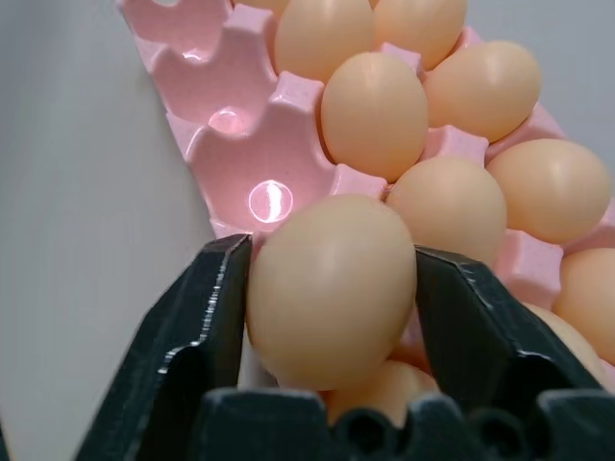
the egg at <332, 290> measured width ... 38 mm
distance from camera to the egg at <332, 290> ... 77 mm
